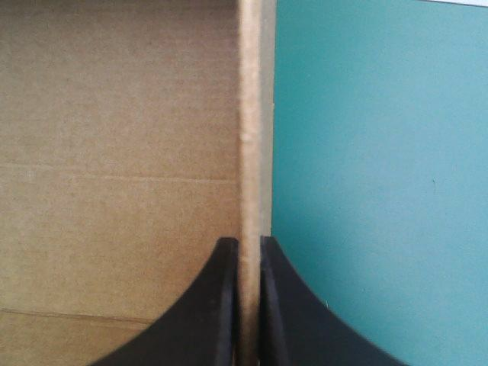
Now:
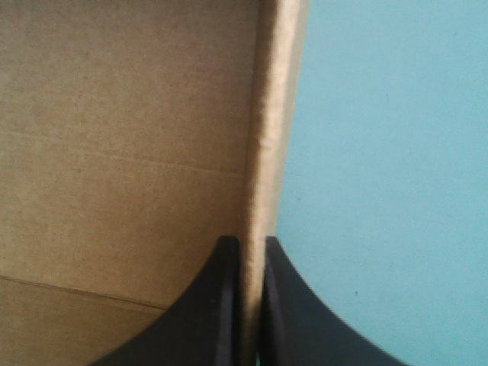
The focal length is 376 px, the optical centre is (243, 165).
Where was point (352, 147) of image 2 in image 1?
[392, 225]
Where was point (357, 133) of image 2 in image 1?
[397, 213]
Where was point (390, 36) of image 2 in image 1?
[428, 130]
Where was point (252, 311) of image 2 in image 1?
moved
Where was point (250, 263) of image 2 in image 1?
moved
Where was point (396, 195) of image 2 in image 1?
[437, 273]
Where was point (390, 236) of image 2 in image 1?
[430, 312]
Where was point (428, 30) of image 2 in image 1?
[467, 124]
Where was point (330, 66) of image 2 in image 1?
[372, 156]
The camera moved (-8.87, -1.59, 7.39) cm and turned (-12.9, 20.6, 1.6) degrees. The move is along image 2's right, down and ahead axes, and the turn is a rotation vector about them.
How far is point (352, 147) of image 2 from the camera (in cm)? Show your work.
In image 1: (392, 225)
Lens distortion: small
Corrected for the turn = (392, 225) rotated by (12.9, -20.6, -1.6) degrees = (249, 136)
Shift in x = 249 - 352 = -103 px
Pixels from centre = 249 - 243 = 6 px
Depth = (focal length * move right - pixels from centre * move ahead) / shift = (376 * (-8.87) - 6 * 7.39) / (-103) = (-3335.12 - 44.34) / (-103) = -3379.46 / (-103) = 32.8 cm
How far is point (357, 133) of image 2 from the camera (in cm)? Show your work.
In image 1: (397, 213)
Lens distortion: small
Corrected for the turn = (397, 213) rotated by (12.9, -20.6, -1.6) degrees = (253, 125)
Shift in x = 253 - 357 = -104 px
Pixels from centre = 253 - 243 = 10 px
Depth = (focal length * move right - pixels from centre * move ahead) / shift = (376 * (-8.87) - 10 * 7.39) / (-104) = (-3335.12 - 73.9) / (-104) = -3409.02 / (-104) = 32.8 cm
